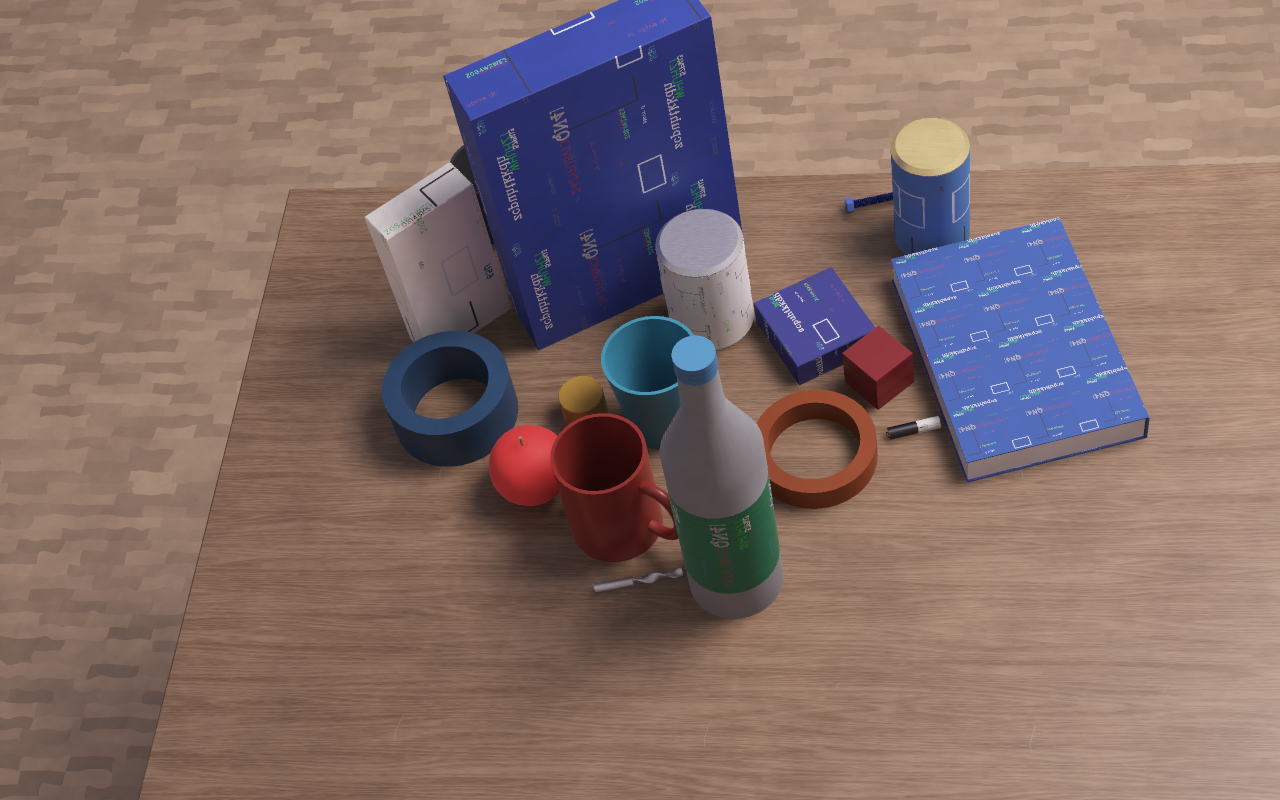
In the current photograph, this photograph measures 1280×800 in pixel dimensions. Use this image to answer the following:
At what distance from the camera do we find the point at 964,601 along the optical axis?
5.008ft

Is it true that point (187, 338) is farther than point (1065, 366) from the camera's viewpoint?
Yes

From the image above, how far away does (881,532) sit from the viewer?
1573 millimetres

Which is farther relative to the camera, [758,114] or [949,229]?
[758,114]

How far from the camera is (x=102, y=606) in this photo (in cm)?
254.7

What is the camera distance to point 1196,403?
1.603 metres

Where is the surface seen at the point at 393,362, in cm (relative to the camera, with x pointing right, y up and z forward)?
(-21.2, 3.2, 168.1)

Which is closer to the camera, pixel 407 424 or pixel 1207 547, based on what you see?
pixel 1207 547

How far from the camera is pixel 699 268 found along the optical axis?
1615mm

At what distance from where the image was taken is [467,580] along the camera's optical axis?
160.0cm

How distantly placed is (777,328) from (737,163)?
1207 mm

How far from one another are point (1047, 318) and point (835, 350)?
0.179 m

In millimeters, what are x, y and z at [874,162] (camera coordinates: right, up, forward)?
(337, 341, 2810)

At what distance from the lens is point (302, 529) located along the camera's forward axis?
1652 mm

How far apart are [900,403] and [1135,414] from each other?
0.194 meters

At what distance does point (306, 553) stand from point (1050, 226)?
696 mm

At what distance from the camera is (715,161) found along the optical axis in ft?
5.404
